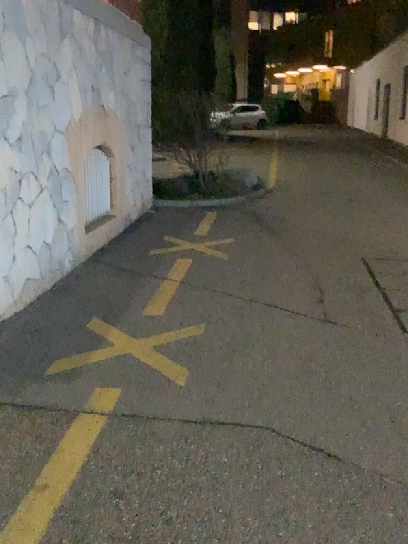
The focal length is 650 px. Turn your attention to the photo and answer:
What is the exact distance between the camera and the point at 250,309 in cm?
470

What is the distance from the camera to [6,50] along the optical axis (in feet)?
13.8

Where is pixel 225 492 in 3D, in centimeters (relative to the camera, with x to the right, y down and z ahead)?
(9, 87, 255)

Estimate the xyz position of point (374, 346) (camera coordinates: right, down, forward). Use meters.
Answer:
(1.07, 0.46, 4.08)

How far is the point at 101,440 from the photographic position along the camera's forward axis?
290 centimetres

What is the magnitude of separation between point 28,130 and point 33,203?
1.76 feet

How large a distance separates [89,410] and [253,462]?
884 millimetres

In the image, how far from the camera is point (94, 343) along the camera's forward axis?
4.00 m

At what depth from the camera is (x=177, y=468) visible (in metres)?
2.71

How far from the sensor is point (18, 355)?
380 centimetres

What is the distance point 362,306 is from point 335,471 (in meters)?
2.28

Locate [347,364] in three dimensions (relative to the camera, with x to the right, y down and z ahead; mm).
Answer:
(833, 537, 3785)

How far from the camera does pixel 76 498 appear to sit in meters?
2.46

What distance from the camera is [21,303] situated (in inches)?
182

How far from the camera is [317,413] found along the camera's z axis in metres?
3.20
